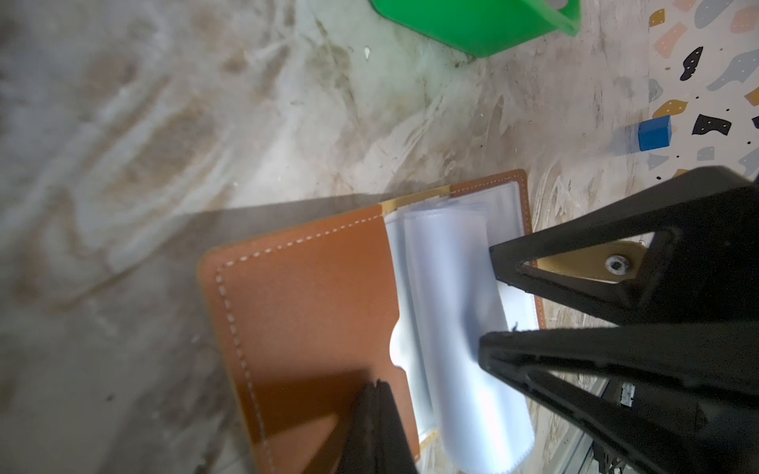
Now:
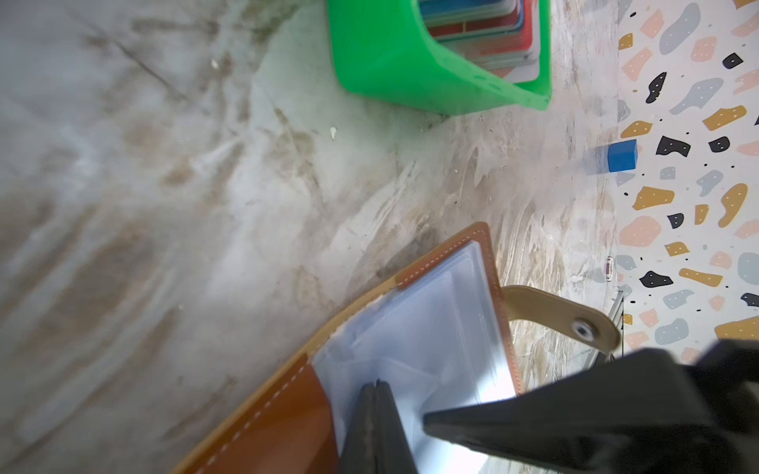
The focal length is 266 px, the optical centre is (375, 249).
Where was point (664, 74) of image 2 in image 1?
[700, 48]
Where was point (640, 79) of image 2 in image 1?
[673, 56]
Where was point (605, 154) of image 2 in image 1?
[636, 131]
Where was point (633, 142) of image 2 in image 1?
[667, 119]
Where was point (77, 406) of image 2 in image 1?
[151, 250]
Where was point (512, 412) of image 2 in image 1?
moved
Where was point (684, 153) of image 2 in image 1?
[724, 131]
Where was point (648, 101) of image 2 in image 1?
[682, 78]
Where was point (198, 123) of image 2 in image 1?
[251, 20]
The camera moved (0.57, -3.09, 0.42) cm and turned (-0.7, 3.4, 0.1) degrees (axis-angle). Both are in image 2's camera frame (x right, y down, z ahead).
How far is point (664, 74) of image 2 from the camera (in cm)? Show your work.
Same point in image 1: (700, 48)
Lens distortion: small, but non-square pixels can throw off triangulation
Depth: about 45.8 cm
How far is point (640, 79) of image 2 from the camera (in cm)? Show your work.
Same point in image 1: (673, 56)
Lens distortion: small, but non-square pixels can throw off triangulation
Depth: about 47.8 cm
